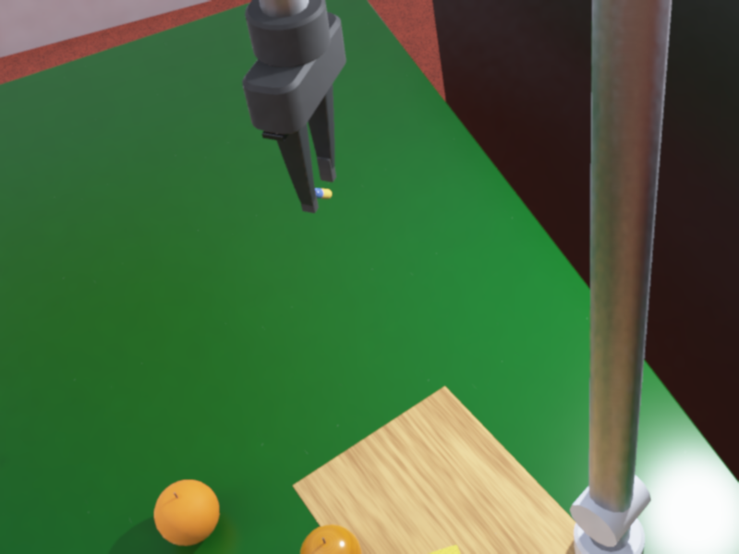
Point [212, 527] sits 100.2 centimetres from the camera.
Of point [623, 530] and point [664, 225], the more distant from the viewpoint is point [664, 225].
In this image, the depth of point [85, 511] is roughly 108.2 centimetres.
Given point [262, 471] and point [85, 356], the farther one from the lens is point [85, 356].
